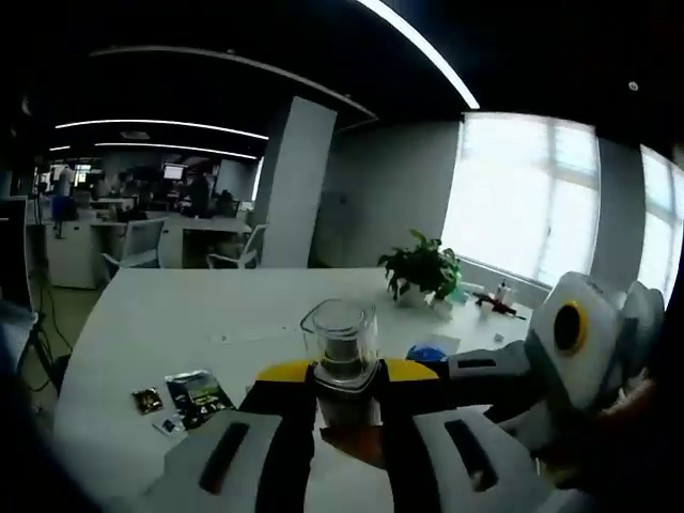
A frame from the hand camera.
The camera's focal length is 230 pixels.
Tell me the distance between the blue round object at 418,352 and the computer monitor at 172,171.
~543.8 cm
